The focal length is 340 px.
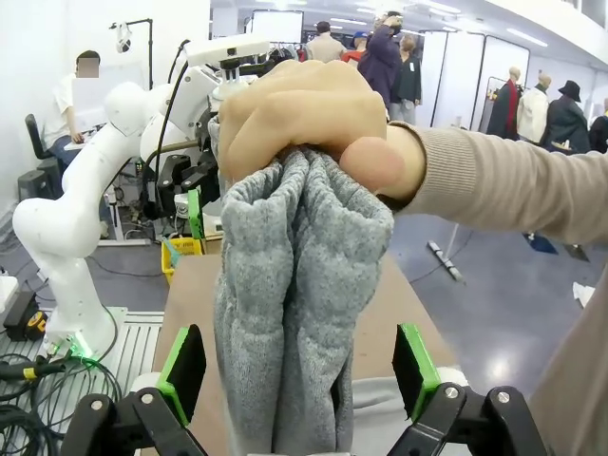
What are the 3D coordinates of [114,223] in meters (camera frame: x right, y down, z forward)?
(-1.468, -0.112, 2.379)

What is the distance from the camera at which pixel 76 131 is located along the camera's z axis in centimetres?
212.8

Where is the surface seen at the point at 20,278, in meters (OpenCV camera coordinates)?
(-2.071, 0.295, 1.881)

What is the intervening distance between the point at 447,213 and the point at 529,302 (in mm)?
2476

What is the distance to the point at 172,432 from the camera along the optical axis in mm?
76

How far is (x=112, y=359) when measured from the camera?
2.381ft

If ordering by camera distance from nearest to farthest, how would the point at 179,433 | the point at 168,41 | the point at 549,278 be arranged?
the point at 179,433 → the point at 549,278 → the point at 168,41

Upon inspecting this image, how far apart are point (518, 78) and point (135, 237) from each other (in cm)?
439.0

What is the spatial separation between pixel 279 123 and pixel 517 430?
0.141 metres

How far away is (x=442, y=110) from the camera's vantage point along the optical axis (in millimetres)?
5365

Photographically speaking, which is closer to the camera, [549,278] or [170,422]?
[170,422]

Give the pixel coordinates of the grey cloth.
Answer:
(295, 286)

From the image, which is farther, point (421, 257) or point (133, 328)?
point (421, 257)

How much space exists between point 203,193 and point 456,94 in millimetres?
5913

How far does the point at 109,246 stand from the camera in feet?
7.910

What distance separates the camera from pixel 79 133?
83.12 inches

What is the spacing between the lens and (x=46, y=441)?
48.5 centimetres

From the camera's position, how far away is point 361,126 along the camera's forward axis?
156 mm
